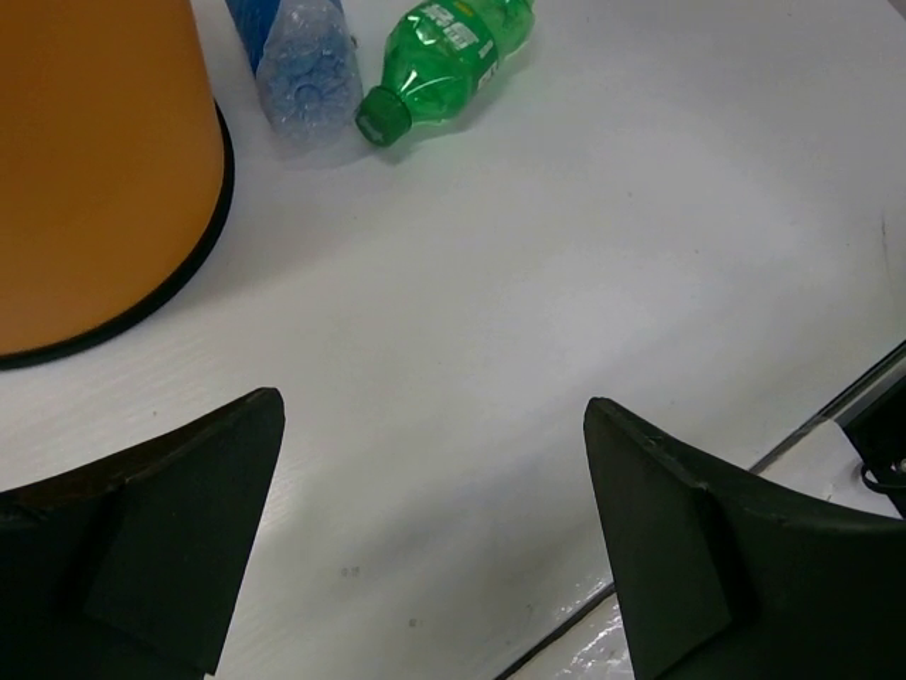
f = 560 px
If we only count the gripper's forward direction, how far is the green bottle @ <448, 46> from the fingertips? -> 11 inches
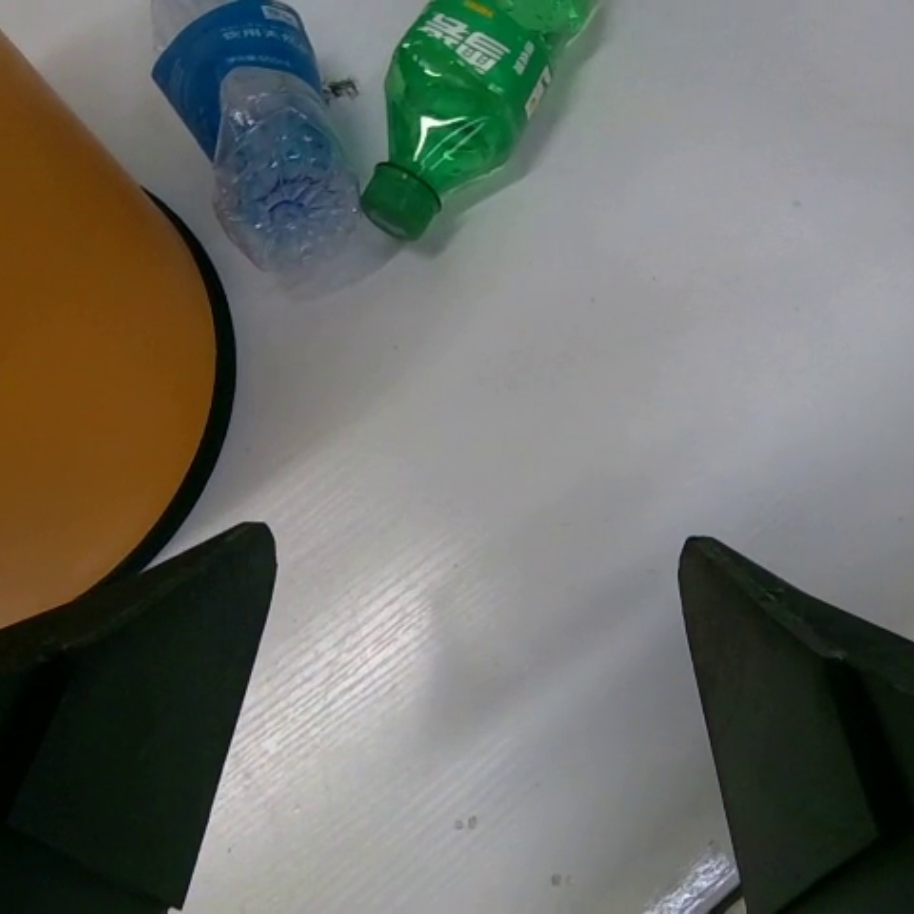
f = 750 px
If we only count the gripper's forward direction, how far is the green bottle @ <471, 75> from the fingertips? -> 9 inches
